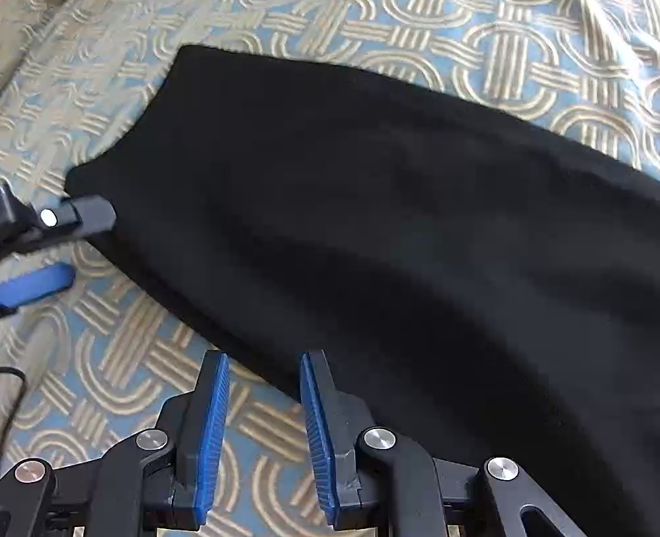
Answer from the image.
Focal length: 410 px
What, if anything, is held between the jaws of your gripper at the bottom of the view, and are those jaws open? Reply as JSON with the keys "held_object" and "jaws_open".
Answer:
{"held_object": null, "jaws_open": true}
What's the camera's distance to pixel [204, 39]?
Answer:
291 mm
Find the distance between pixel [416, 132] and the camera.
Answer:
204 mm
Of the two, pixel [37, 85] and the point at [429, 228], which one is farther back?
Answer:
pixel [37, 85]
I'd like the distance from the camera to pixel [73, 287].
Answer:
230 mm
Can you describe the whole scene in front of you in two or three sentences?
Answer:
A large piece of plain black fabric, possibly a garment, lies across a blue surface covering with a beige pattern of interlocking curved and straight bands. My black gripper jaws with blue ribbed pads are at the bottom of the view. Part of another black and blue gripper is visible at the left edge, by a corner of the fabric.
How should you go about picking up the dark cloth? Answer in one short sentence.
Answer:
Pinch it gently by an edge or corner and lift slowly, without catching the covering underneath.
